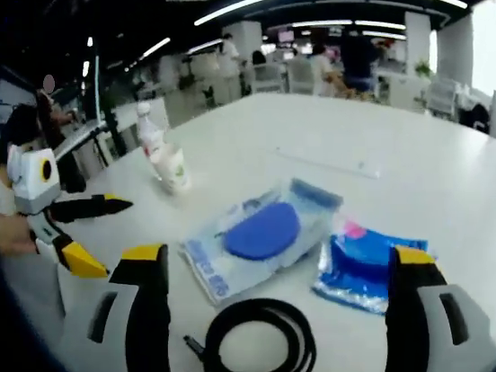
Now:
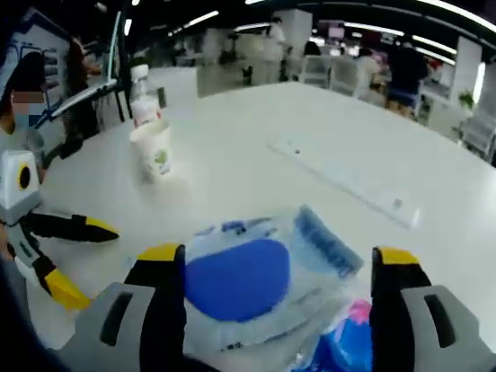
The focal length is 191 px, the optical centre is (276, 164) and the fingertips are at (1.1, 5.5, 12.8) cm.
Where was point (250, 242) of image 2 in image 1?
[265, 208]
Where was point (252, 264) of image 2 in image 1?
[270, 220]
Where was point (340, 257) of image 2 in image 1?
[327, 200]
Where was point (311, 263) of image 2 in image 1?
[309, 209]
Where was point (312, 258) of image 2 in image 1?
[309, 205]
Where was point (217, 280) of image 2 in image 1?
[252, 235]
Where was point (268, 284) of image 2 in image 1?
[285, 228]
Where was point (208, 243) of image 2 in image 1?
[236, 217]
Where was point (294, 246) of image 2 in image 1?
[295, 202]
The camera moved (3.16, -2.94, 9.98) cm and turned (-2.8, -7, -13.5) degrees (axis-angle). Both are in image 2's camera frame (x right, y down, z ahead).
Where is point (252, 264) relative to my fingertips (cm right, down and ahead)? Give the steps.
In image 1: (270, 220)
Lens distortion: too large to triangulate
Estimated depth ≈ 15.8 cm
Right of the camera ≈ -2.2 cm
Down from the camera ≈ 9.3 cm
Offset = (right, down, depth) − fingertips = (-2.2, 9.3, 15.8) − (1.1, 5.5, 12.8) = (-3.3, 3.8, 3.0) cm
Between the fingers? no
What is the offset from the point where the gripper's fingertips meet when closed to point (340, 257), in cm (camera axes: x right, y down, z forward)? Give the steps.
In image 1: (327, 200)
Lens distortion: too large to triangulate
Estimated depth ≈ 15.6 cm
Right of the camera ≈ 6.1 cm
Down from the camera ≈ 8.7 cm
Offset = (right, down, depth) − fingertips = (6.1, 8.7, 15.6) − (1.1, 5.5, 12.8) = (5.0, 3.2, 2.8) cm
Between the fingers? no
